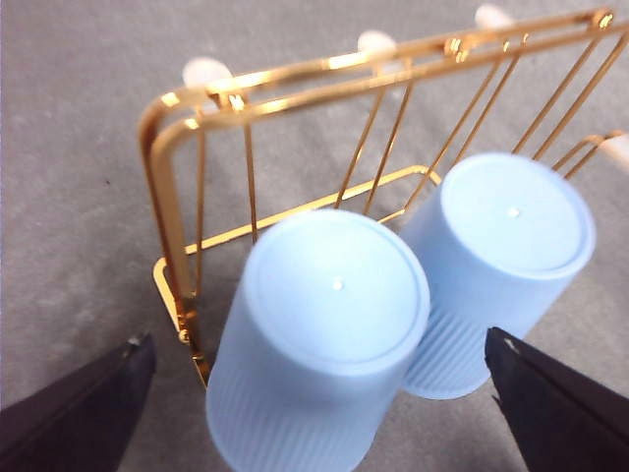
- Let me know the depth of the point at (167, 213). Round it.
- about 15 centimetres
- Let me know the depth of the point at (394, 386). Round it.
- about 14 centimetres
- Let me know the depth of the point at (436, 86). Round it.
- about 44 centimetres
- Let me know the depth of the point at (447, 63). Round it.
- about 16 centimetres
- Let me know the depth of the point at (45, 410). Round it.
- about 8 centimetres
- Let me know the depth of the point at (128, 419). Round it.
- about 11 centimetres
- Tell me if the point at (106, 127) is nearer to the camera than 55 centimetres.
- yes
